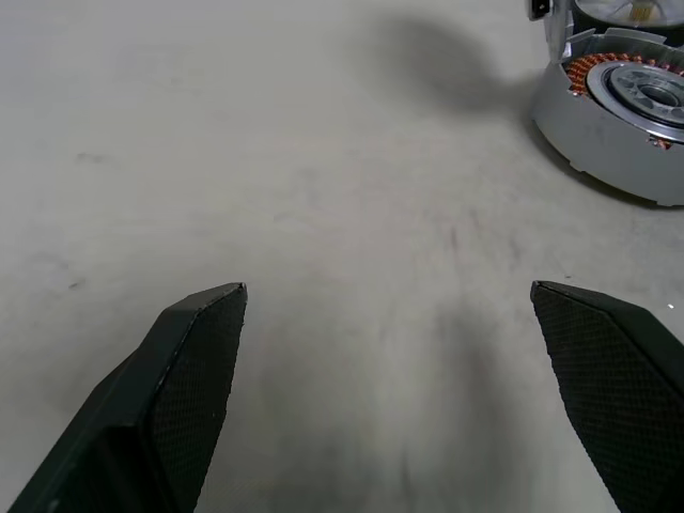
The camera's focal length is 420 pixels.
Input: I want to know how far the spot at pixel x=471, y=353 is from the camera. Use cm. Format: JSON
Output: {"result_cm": 9.8}
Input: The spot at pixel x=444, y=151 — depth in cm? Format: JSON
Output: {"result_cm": 14.4}
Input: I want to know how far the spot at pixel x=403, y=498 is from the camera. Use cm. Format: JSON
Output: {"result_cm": 8.2}
